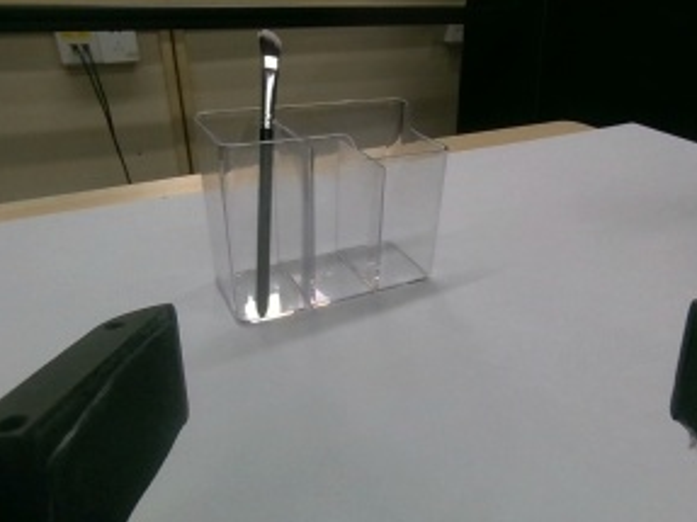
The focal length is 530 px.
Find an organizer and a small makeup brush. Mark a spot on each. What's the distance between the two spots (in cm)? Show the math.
Organizer: pixel (355, 163), depth ≈ 27.0 cm
Small makeup brush: pixel (270, 47), depth ≈ 28.5 cm
Offset across the image ≈ 8.2 cm
Depth offset = 28.5 - 27.0 = 1.5 cm
Total distance = √(offset across the image² + depth offset²) = √(8.2² + 1.5²) = 8.3 cm
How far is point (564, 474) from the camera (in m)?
0.218
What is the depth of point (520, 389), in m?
0.259
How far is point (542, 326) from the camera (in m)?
0.304
